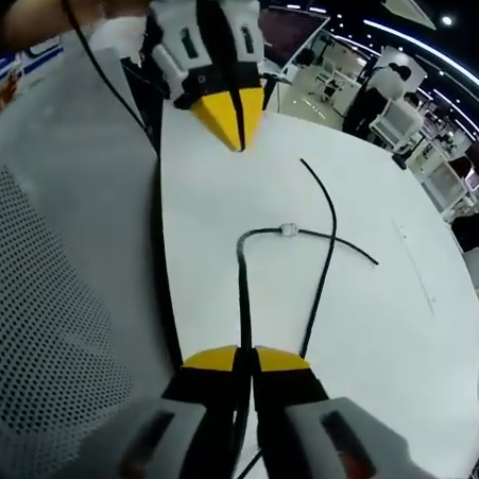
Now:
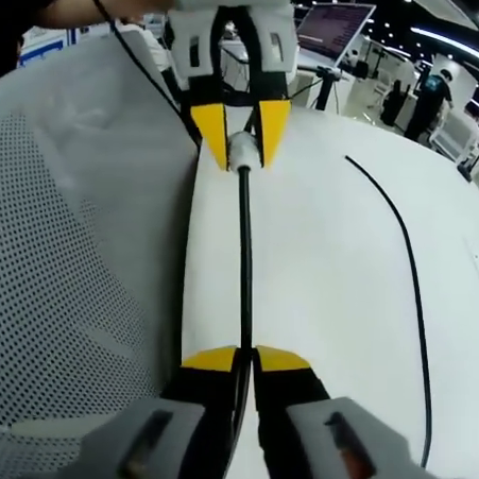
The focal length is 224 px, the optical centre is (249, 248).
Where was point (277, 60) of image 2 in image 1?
moved
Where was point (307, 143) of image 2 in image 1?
[251, 146]
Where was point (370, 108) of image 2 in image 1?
[311, 95]
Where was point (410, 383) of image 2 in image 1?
[347, 335]
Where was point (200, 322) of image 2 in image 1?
[184, 301]
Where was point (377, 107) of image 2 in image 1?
[318, 94]
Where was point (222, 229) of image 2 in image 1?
[189, 228]
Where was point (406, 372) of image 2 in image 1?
[342, 326]
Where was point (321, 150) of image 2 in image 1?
[263, 151]
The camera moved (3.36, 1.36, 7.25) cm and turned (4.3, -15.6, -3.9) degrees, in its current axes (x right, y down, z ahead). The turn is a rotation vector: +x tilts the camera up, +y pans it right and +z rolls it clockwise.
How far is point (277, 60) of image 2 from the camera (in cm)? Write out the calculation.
Same point in image 1: it moved, so can't triangulate
Depth by eye ≈ 10.7 cm
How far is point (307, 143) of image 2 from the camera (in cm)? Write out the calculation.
Same point in image 1: (251, 146)
Lens distortion: too large to triangulate
Depth by eye ≈ 40.0 cm
